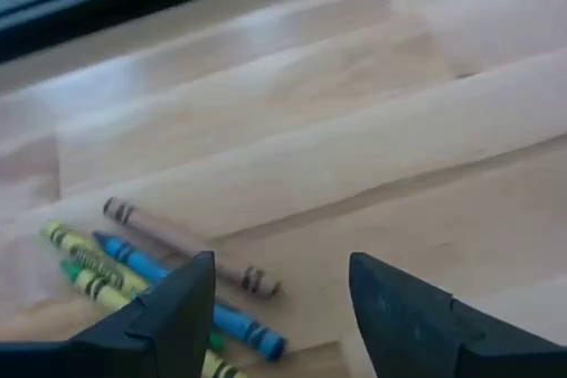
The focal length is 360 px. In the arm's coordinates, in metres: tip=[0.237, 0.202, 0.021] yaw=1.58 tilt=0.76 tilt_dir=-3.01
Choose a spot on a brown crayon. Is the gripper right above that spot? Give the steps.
Brown crayon: pixel (238, 272)
Where the gripper would land: (286, 287)
Gap right in the image ~ -0.018 m
Gap up in the image ~ 0.006 m
Image right, in the arm's axes = (cos(yaw), sin(yaw)) = (cos(1.58), sin(1.58)) = (-0.009, 1.000)
Image up, in the arm's axes = (-sin(yaw), cos(yaw)) = (-1.000, -0.009)
Move = gap right * image right + gap up * image up = -0.018 * (-0.009, 1.000) + 0.006 * (-1.000, -0.009) = (-0.006, -0.018) m
Goal = tip + move = (0.237, 0.202) + (-0.006, -0.018) = (0.231, 0.184) m
Length of the move = sqrt((-0.006)**2 + (-0.018)**2) = 0.019 m
Lined up (within 0.02 m)? 0.019 < 0.02, so yes
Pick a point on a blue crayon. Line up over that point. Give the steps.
Blue crayon: pixel (236, 323)
Where the gripper would land: (286, 287)
Gap right in the image ~ -0.018 m
Gap up in the image ~ -0.014 m
Image right, in the arm's axes = (cos(yaw), sin(yaw)) = (cos(1.58), sin(1.58)) = (-0.009, 1.000)
Image up, in the arm's axes = (-sin(yaw), cos(yaw)) = (-1.000, -0.009)
Move = gap right * image right + gap up * image up = -0.018 * (-0.009, 1.000) + (-0.014) * (-1.000, -0.009) = (0.014, -0.018) m
Goal = tip + move = (0.237, 0.202) + (0.014, -0.018) = (0.251, 0.184) m
Length of the move = sqrt(0.014**2 + (-0.018)**2) = 0.023 m
Lined up to begin with (within 0.02 m)? 0.023 >= 0.02, so no
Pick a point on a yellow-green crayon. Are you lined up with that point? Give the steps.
Yellow-green crayon: pixel (92, 284)
Where the gripper would land: (286, 287)
Gap right in the image ~ -0.078 m
Gap up in the image ~ 0.002 m
Image right, in the arm's axes = (cos(yaw), sin(yaw)) = (cos(1.58), sin(1.58)) = (-0.009, 1.000)
Image up, in the arm's axes = (-sin(yaw), cos(yaw)) = (-1.000, -0.009)
Move = gap right * image right + gap up * image up = -0.078 * (-0.009, 1.000) + 0.002 * (-1.000, -0.009) = (-0.001, -0.078) m
Goal = tip + move = (0.237, 0.202) + (-0.001, -0.078) = (0.236, 0.124) m
Length of the move = sqrt((-0.001)**2 + (-0.078)**2) = 0.078 m
Lined up (within 0.02 m)? 0.078 >= 0.02, so no
